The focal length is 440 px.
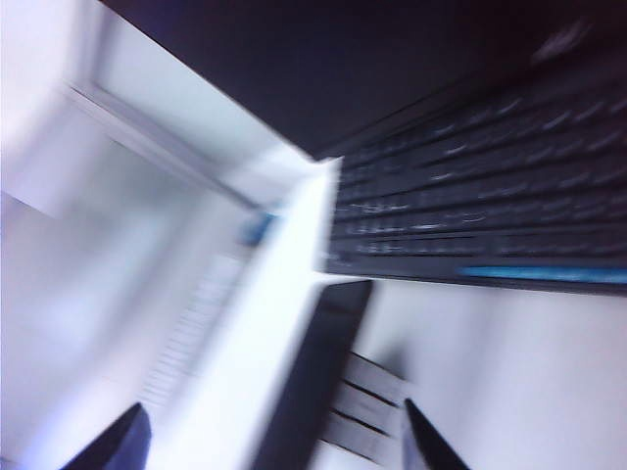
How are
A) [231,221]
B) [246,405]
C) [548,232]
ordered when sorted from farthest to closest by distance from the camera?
[231,221] > [246,405] > [548,232]

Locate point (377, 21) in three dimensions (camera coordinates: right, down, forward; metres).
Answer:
(0.038, -0.139, 0.293)

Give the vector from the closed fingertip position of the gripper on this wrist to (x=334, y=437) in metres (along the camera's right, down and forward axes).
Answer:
(0.019, 0.093, 0.190)

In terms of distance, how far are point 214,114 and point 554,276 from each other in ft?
1.800

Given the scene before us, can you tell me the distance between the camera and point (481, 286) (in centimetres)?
31.1

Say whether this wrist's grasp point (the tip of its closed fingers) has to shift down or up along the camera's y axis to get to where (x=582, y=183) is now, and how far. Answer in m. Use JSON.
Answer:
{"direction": "up", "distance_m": 0.065}

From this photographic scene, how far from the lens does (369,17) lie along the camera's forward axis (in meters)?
0.293

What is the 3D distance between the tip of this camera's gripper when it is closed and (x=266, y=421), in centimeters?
24.6

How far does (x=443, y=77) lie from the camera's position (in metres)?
0.322

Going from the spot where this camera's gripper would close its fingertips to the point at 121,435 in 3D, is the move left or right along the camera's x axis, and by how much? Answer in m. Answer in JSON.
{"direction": "left", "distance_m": 0.028}

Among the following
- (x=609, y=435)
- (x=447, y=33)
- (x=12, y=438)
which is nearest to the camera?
(x=609, y=435)

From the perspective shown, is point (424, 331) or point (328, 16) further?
point (424, 331)

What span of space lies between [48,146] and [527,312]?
75.6cm

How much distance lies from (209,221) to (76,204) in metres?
0.226

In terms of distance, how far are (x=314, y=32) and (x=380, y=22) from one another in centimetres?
4.9

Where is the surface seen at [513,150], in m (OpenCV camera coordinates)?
(0.127, -0.054, 0.291)

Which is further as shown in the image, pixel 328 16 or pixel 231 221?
pixel 231 221

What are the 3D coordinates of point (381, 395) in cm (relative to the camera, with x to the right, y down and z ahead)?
(4.3, 11.1, 30.7)

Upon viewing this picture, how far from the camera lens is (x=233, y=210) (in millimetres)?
897

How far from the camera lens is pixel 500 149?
0.301 meters

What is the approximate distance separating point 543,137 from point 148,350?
727 millimetres

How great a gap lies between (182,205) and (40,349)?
0.332 meters

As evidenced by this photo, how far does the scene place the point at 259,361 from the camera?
1.648 ft

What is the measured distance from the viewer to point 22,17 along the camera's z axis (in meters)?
0.654

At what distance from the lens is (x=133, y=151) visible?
820mm

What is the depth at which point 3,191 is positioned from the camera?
0.696 metres

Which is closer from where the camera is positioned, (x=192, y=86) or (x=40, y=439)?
(x=192, y=86)
